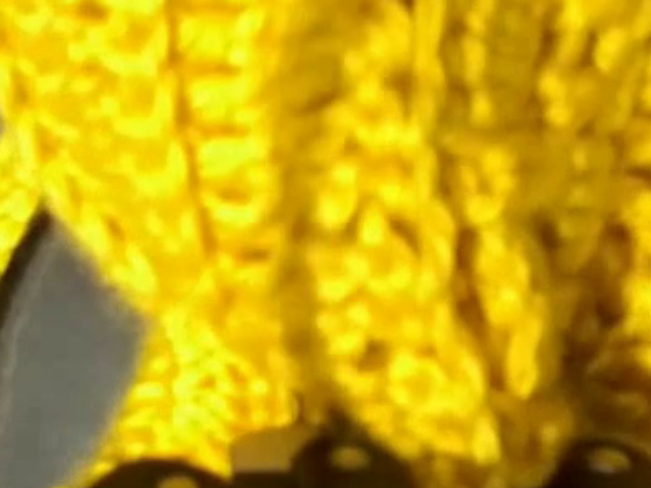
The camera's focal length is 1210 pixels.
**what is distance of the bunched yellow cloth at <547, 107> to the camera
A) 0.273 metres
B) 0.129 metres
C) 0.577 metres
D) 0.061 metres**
B) 0.129 metres

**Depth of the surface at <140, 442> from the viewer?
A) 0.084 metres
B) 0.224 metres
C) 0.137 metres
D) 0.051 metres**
C) 0.137 metres

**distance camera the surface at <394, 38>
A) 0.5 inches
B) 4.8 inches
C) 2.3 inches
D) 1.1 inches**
B) 4.8 inches

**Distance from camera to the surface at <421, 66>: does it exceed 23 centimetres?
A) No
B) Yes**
A) No

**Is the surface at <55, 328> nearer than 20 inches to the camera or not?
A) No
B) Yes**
B) Yes

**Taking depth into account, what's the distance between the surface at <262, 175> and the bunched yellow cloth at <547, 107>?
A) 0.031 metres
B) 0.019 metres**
A) 0.031 metres

